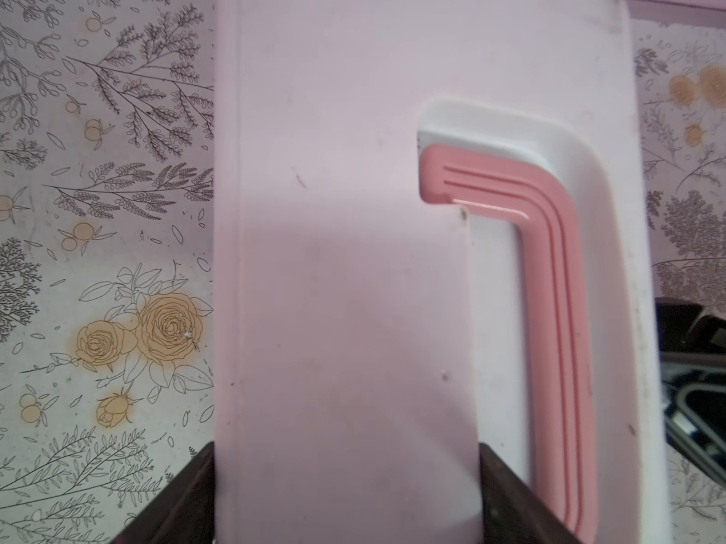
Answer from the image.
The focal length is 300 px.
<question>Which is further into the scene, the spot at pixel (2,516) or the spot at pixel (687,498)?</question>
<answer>The spot at pixel (687,498) is more distant.</answer>
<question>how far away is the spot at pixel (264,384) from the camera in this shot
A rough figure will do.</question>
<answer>It's roughly 3 inches from the lens.</answer>
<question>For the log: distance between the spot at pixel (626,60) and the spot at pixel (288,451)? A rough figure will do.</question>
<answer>My estimate is 6 inches.</answer>
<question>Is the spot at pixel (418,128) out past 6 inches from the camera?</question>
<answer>no</answer>
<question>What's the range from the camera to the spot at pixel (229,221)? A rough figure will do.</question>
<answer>It's 3 inches away.</answer>
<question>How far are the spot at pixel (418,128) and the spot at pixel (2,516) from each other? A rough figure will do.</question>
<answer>Looks like 12 inches.</answer>
